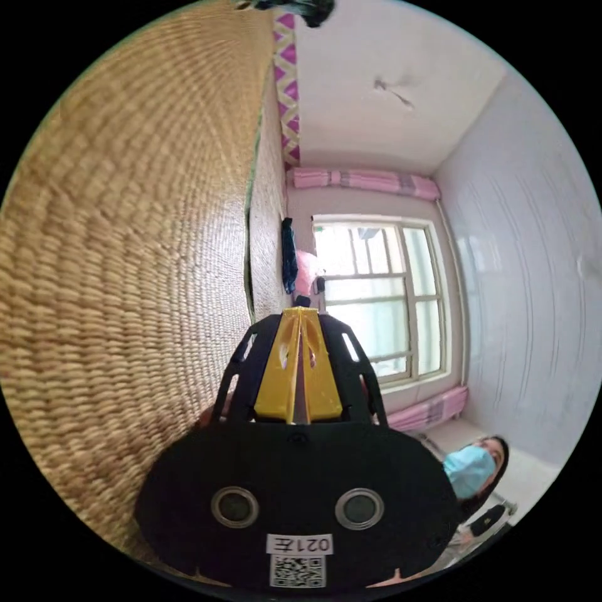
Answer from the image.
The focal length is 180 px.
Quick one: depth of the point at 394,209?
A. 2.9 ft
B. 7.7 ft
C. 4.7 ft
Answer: B.
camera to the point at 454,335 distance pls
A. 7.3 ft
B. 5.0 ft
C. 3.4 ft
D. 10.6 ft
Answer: A.
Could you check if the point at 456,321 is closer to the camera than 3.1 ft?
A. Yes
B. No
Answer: B.
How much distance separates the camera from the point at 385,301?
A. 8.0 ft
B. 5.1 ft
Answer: A.
